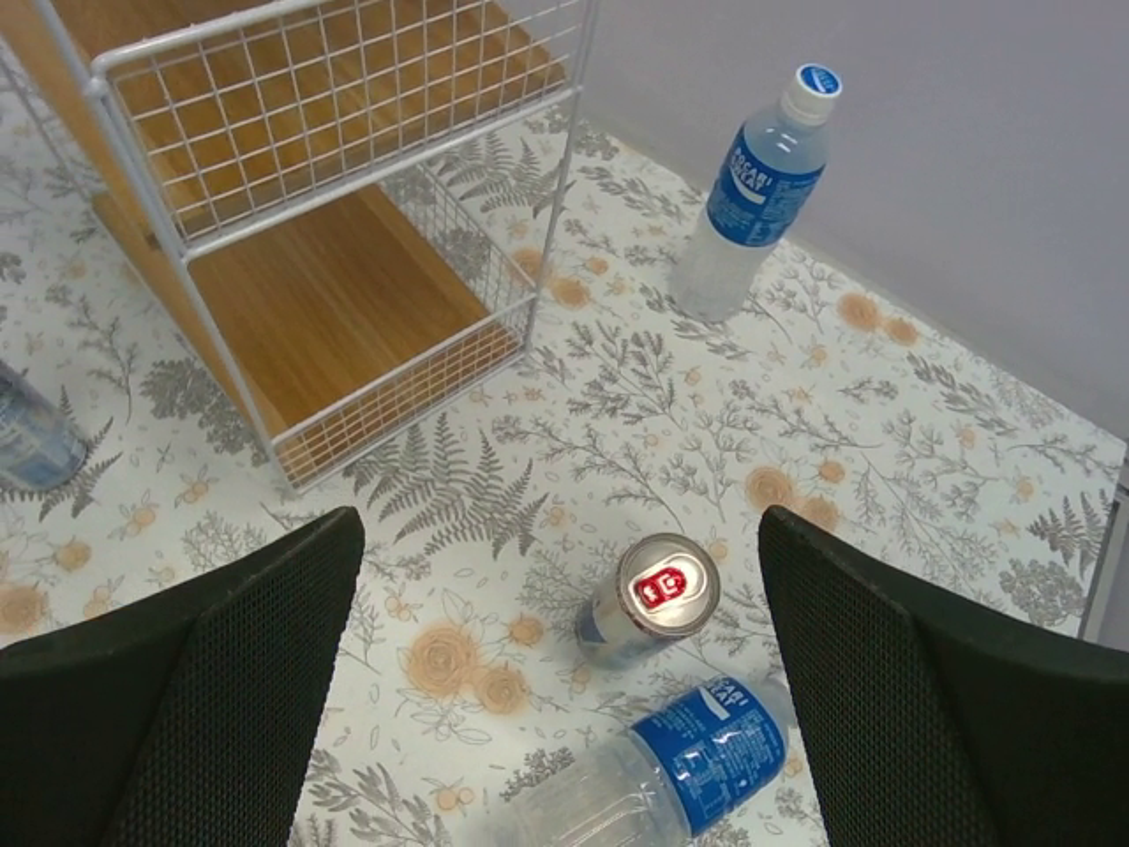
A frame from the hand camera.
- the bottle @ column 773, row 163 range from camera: 43.5 cm
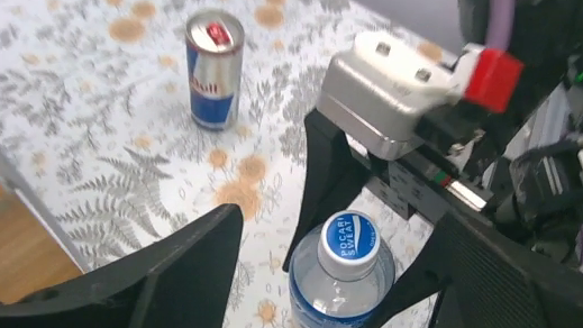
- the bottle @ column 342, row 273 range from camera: 21.7 cm
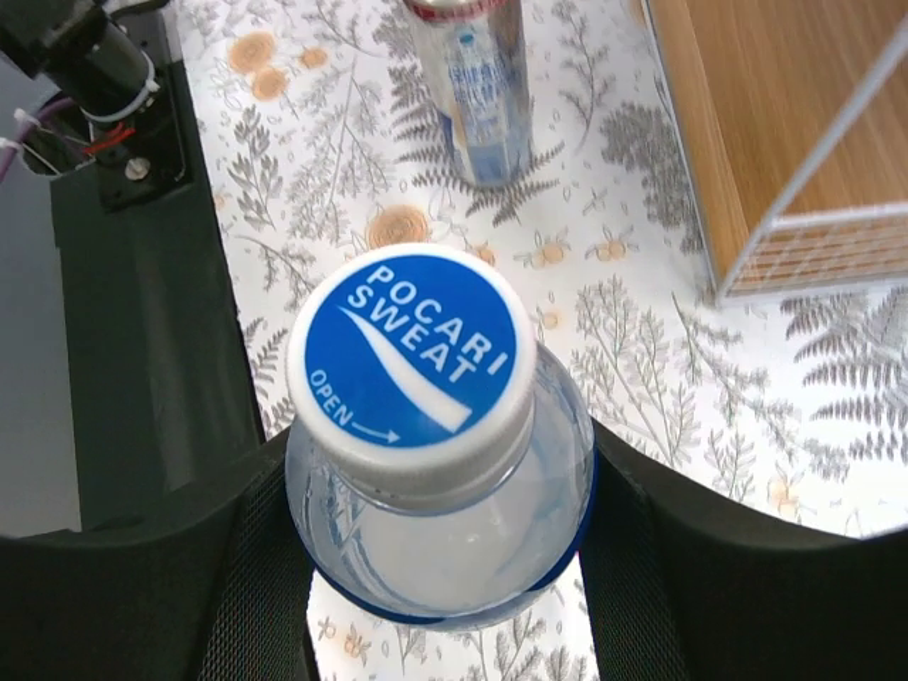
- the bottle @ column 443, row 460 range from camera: 5.9 cm
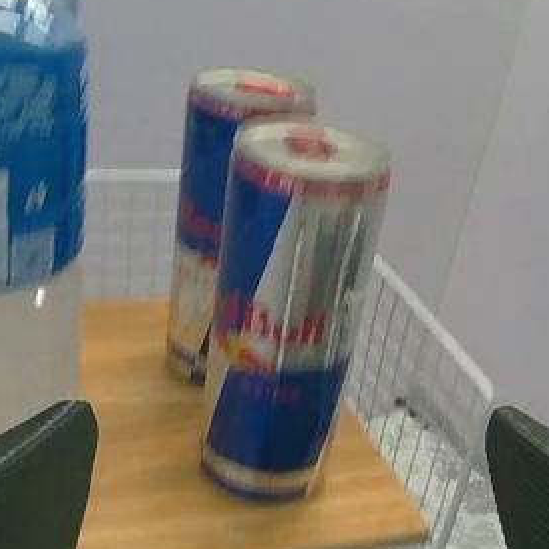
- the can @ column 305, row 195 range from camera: 23.6 cm
